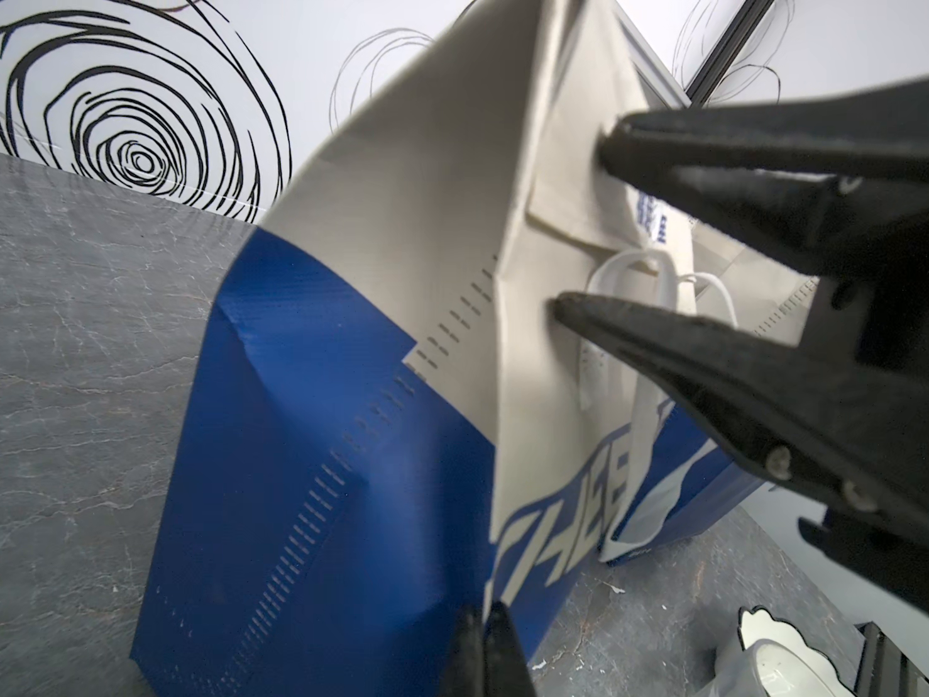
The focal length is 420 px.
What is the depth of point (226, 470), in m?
0.115
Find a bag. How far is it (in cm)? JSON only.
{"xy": [406, 473], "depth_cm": 9.5}
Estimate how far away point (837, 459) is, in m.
0.070
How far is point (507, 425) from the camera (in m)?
0.089
